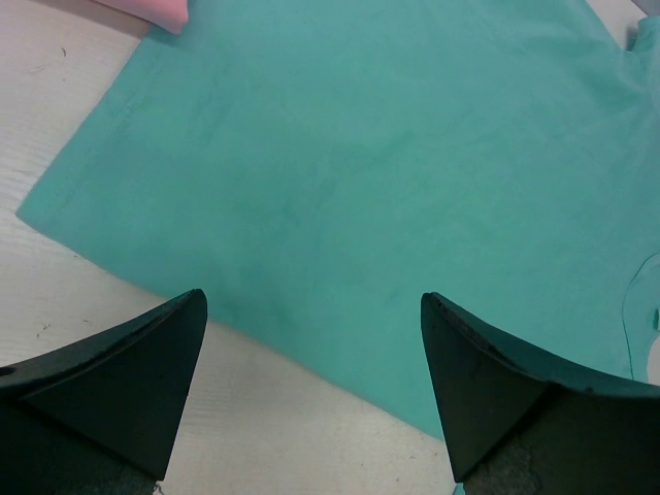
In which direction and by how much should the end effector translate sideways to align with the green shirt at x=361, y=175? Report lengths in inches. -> 1.1 inches to the right or so.
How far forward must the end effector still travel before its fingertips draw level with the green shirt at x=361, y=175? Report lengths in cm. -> Estimated 14.8 centimeters.
